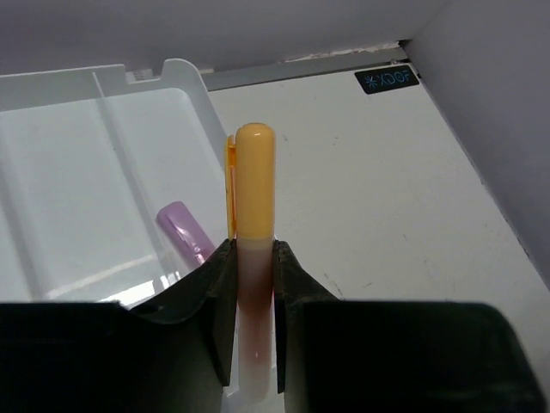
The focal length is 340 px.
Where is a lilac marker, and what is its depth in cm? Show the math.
Pixel: (185, 231)
Endpoints: (172, 243), (198, 224)
Apparent size = sqrt((198 - 172)^2 + (243 - 224)^2) = 32 px
Physical size: about 2.4 cm
Depth = focal length * physical size / apparent size = 340 * 2.4 / 32 = 25.5 cm
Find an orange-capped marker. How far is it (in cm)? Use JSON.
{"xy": [255, 194], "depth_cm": 11.9}
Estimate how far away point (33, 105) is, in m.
0.255
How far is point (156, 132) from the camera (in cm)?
28.9
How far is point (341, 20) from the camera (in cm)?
38.6
